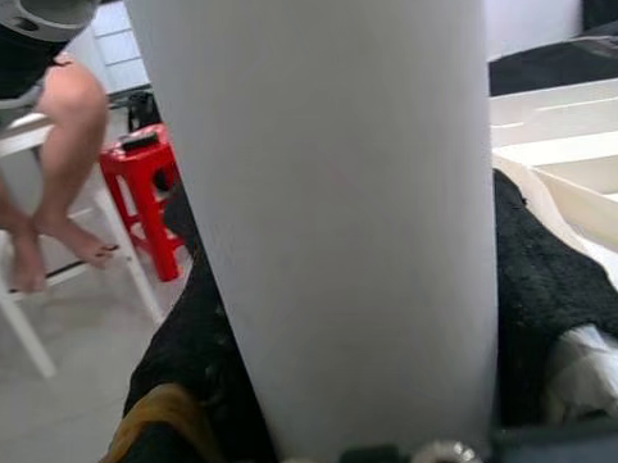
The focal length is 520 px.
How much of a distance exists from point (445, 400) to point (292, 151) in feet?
0.107

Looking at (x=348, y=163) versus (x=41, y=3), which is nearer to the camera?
(x=348, y=163)

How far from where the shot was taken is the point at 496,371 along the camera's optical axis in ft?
0.211

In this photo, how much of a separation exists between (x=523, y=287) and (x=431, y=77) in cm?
2.8

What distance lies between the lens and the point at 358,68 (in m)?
0.048

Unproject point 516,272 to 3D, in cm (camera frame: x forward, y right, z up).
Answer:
(6.5, 2.6, -0.5)

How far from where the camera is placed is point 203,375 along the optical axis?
0.062m

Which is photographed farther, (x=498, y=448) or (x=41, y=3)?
(x=41, y=3)

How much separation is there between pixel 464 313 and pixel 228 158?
0.030 m

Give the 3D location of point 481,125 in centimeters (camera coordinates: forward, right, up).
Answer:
(5.6, 1.9, 1.2)

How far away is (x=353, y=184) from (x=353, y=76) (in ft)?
0.035

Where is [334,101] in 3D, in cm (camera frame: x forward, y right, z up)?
(5.0, 0.2, 1.3)

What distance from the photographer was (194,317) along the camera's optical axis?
0.067 m

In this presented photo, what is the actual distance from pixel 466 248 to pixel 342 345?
0.054 ft

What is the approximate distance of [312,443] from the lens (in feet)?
0.205

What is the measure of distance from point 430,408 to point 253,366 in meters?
0.020

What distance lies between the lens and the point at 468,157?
0.179ft

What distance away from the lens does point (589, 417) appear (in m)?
0.062

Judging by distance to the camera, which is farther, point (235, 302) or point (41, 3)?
point (41, 3)

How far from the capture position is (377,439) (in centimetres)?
6.1

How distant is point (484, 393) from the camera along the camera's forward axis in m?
0.062
